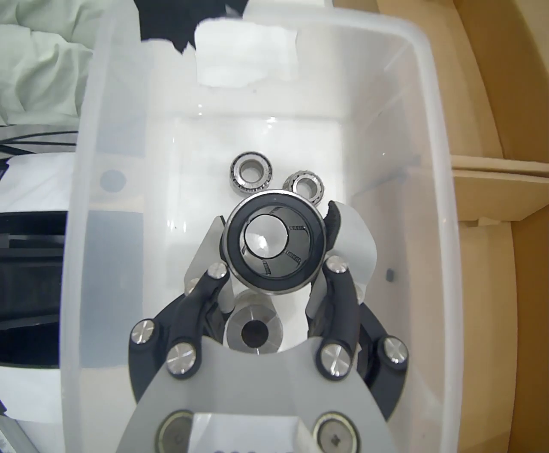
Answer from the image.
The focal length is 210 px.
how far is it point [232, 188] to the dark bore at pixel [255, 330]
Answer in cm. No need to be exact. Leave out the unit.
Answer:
12
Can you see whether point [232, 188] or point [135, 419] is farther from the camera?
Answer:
point [232, 188]
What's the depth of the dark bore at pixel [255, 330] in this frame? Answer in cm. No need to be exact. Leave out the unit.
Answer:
14
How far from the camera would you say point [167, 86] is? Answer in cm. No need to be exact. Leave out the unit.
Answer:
17
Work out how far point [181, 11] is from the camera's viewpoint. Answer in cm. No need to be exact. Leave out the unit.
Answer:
11
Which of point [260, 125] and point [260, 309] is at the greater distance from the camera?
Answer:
point [260, 125]
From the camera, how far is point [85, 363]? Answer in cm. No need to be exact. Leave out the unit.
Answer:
9
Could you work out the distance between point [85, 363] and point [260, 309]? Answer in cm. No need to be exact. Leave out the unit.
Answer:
9
